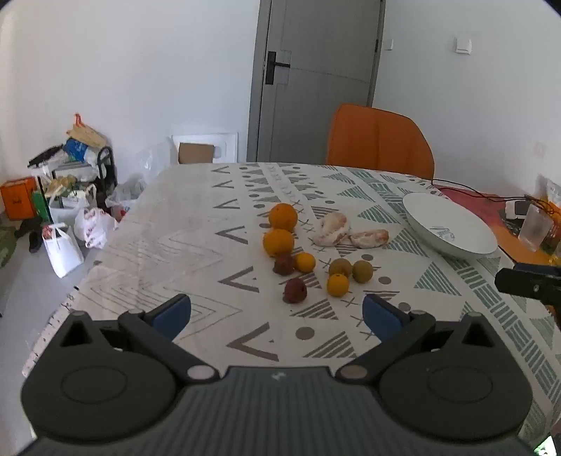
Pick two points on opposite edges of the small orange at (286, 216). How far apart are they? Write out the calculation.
Actual span ≈ 4.1 cm
Endpoints: (269, 213), (297, 219)
Span in pixels = √((297 − 269)² + (219 − 213)²) = 29 px
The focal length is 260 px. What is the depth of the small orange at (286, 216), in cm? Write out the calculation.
Depth = focal length × actual span / span in pixels = 260 × 4.1 / 29 = 36.8 cm
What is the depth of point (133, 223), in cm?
36.1
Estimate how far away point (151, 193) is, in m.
0.450
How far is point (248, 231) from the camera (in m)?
0.371
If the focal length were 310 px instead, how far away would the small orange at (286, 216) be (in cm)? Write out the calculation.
Depth = focal length × actual span / span in pixels = 310 × 4.1 / 29 = 43.8 cm
